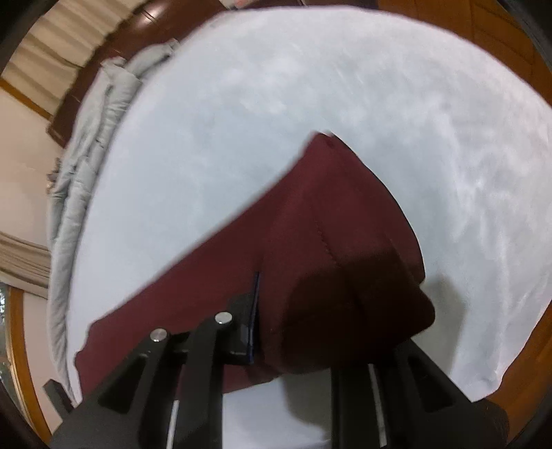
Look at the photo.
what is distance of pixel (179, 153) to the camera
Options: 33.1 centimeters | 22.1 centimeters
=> 33.1 centimeters
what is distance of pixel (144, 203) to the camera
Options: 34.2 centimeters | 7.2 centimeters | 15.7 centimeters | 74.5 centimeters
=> 34.2 centimeters
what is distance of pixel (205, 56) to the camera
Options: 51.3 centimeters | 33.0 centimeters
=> 51.3 centimeters
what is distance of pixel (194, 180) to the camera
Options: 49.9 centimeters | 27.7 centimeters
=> 27.7 centimeters
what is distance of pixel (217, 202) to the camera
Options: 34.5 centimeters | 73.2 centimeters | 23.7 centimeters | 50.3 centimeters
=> 23.7 centimeters
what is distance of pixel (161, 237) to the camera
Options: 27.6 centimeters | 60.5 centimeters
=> 27.6 centimeters
